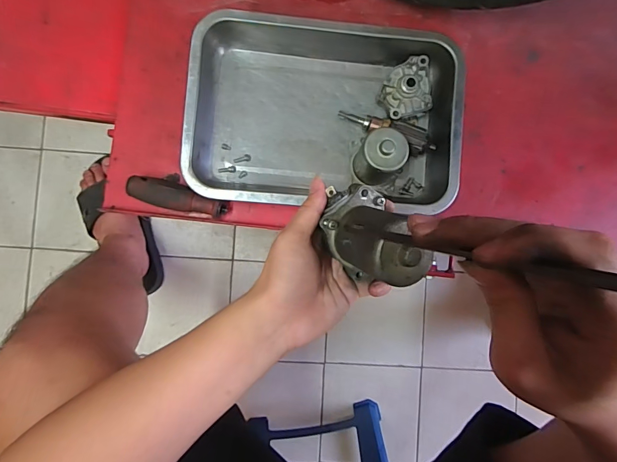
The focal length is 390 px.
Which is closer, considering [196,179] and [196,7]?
[196,179]

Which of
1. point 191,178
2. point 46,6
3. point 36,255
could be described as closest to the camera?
point 191,178

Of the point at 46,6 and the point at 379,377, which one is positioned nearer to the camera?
the point at 46,6

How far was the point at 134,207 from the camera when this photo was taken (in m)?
0.473

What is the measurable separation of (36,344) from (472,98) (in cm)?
53.4

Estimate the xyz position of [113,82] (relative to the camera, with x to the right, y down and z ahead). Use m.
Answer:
(-0.240, -0.182, 0.479)

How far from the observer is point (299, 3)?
49.0 centimetres

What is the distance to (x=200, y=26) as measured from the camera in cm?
42.6

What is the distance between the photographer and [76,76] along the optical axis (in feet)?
1.583

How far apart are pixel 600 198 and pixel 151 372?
0.546 meters

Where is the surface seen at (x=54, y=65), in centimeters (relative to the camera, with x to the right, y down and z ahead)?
(-31.3, -20.5, 48.1)

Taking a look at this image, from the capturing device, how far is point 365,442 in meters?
0.659

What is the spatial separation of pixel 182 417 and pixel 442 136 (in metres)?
0.388

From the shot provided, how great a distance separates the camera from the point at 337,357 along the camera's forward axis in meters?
0.795

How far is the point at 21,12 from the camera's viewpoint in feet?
1.562

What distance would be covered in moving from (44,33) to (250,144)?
0.946 feet

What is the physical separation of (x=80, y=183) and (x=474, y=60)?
0.723m

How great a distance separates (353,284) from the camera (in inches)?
13.43

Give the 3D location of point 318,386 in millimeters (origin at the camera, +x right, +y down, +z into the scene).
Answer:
(20, 315, 789)

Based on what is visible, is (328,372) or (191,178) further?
(328,372)

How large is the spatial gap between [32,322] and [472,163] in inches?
20.06

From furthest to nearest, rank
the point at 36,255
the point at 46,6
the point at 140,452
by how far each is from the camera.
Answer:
the point at 36,255 → the point at 46,6 → the point at 140,452

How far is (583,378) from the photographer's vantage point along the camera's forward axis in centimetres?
17.4
